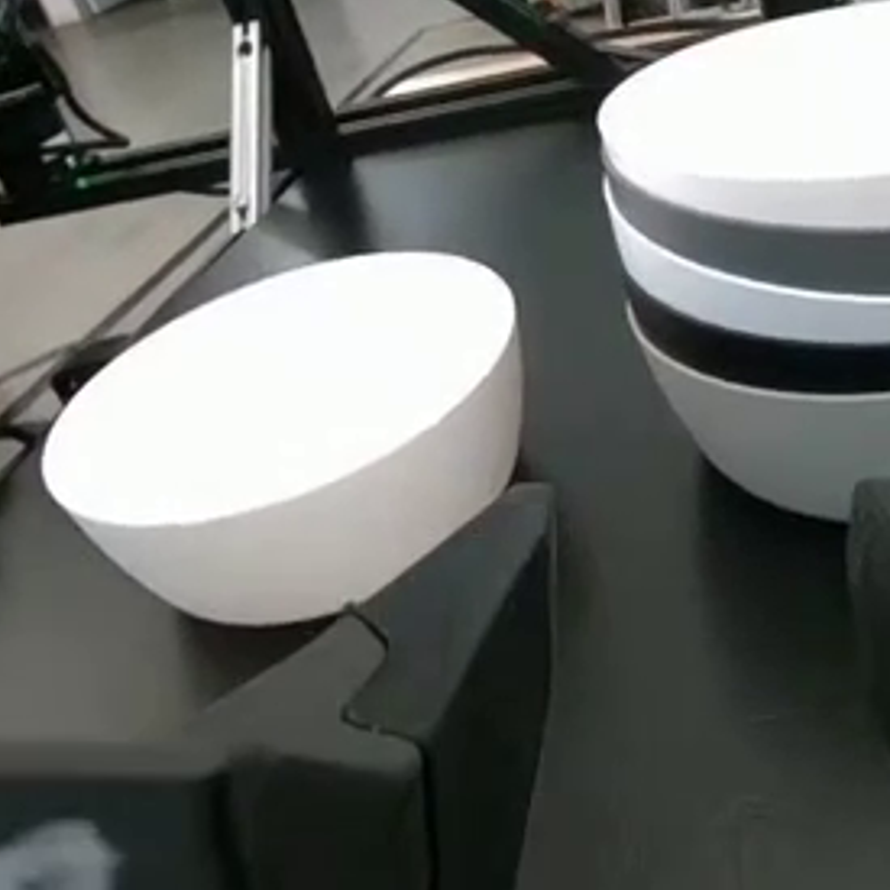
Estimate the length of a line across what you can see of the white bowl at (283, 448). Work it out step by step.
Real size: about 13.3 cm
Edges: (99, 545), (516, 336)
Size in the image = sqrt((516 - 99)^2 + (545 - 336)^2) = 466 px
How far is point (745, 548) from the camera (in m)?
0.306
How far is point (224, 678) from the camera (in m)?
0.309
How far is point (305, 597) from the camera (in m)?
0.304
